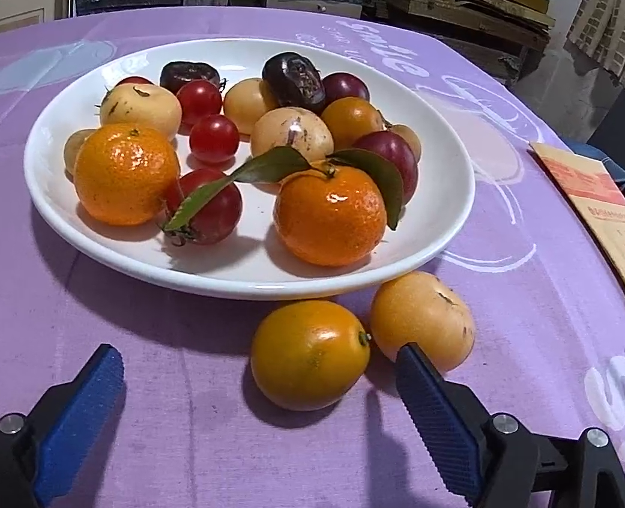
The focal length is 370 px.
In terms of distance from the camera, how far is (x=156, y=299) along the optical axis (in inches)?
5.68

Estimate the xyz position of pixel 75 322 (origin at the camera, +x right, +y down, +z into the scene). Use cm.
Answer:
(-9.6, 2.9, 12.7)

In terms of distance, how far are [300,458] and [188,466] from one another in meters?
0.039

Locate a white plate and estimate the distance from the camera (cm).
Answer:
(442, 230), 15.5 cm

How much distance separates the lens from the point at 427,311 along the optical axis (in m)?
0.128

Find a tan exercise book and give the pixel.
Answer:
(619, 245)

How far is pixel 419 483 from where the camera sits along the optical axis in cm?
11.5

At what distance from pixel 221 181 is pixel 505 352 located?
0.500 ft

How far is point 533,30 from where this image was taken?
1162mm

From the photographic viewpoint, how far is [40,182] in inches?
5.02

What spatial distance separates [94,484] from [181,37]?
0.444m

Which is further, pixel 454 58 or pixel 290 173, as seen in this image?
pixel 454 58

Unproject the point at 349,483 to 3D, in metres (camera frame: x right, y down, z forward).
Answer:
(0.016, 0.080, 0.112)

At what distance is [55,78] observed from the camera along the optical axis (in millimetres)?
270

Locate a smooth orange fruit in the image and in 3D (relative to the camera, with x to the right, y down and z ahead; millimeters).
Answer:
[310, 353], at (0, 29, 106)

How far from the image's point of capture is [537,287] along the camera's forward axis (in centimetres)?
19.7

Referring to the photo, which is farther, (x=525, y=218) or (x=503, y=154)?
(x=503, y=154)

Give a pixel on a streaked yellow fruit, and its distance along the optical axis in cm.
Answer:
[424,320], 12.6 cm

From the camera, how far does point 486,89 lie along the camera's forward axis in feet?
1.481

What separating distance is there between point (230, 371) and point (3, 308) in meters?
0.107

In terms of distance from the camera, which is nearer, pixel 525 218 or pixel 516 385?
pixel 516 385
